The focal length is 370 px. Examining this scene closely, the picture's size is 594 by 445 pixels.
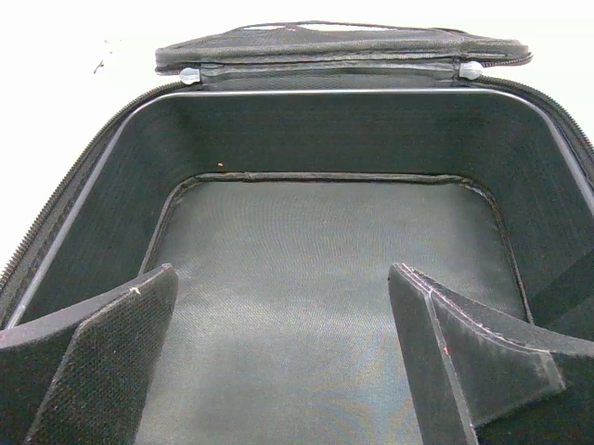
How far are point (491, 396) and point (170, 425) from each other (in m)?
0.167

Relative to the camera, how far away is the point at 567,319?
174 mm

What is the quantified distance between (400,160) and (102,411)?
0.742 feet

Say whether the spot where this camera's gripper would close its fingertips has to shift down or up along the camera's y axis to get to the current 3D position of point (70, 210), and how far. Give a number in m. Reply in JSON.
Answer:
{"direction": "up", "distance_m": 0.027}

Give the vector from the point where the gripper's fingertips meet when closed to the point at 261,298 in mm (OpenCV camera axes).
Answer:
(-17, 25, 74)

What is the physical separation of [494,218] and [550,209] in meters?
0.058

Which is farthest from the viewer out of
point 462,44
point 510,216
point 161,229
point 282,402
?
point 161,229

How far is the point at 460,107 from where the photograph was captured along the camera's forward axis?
0.220 m

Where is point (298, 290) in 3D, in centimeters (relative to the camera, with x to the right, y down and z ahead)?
(-0.1, 3.9, 22.4)

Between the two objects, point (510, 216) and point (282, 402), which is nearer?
point (282, 402)

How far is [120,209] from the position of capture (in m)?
0.212

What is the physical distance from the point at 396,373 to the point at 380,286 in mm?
52

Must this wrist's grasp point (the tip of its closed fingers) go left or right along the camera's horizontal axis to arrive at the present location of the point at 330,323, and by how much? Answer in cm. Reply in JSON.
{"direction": "right", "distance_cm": 2.5}

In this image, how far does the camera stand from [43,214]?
16.9 cm

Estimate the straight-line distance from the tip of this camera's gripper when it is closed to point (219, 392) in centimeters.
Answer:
8.9

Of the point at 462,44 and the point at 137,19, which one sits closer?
the point at 462,44

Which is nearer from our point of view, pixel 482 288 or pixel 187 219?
pixel 482 288

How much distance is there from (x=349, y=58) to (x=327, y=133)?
4.8cm

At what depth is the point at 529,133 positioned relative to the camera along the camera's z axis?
0.671 ft

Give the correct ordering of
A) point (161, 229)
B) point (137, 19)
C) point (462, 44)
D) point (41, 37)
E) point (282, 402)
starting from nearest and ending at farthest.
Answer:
1. point (282, 402)
2. point (462, 44)
3. point (161, 229)
4. point (41, 37)
5. point (137, 19)

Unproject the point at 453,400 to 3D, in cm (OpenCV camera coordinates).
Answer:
(3.9, 4.4, 9.1)

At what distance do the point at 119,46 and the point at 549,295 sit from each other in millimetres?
523

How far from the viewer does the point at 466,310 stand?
0.095 meters

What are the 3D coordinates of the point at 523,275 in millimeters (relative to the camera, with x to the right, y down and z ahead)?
(132, 29, 214)

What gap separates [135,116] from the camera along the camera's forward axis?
0.220 meters

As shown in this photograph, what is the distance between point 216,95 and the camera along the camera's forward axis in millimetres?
226

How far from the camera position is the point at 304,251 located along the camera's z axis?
0.789 feet
